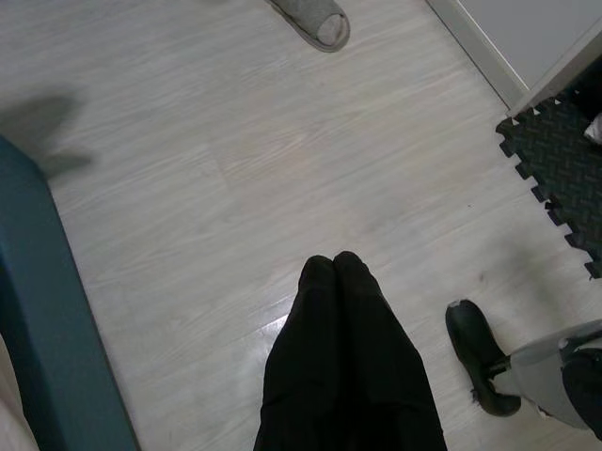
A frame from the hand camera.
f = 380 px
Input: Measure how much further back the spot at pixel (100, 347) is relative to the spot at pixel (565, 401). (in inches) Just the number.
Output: 9.7
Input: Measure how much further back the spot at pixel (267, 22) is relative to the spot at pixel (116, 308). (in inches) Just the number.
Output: 6.7
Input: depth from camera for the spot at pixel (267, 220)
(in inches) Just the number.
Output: 28.6
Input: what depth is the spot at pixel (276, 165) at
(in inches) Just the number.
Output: 29.7
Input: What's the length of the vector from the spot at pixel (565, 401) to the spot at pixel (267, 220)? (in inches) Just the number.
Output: 20.2
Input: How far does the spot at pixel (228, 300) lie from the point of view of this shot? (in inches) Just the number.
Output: 27.1
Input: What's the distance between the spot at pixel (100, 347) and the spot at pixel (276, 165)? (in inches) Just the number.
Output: 17.4
